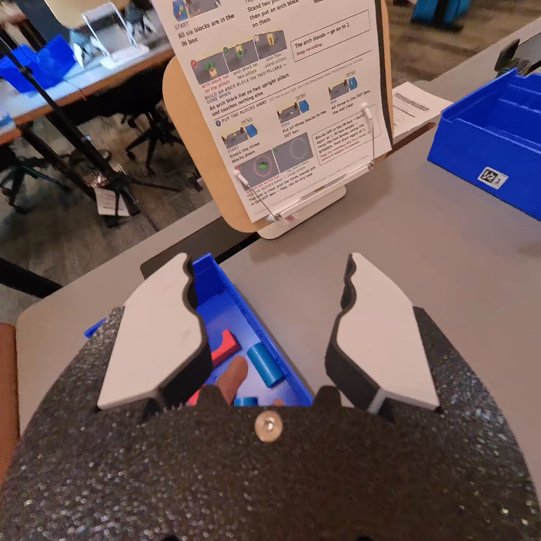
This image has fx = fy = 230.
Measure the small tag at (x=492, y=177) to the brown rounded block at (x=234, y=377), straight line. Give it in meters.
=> They're about 0.577 meters apart.
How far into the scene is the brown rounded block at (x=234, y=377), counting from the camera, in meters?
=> Maybe 0.278 meters.
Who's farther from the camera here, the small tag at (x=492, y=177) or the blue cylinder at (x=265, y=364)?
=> The small tag, by depth.
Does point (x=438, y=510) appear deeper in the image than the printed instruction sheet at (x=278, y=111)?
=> No
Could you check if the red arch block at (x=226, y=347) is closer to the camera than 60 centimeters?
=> Yes
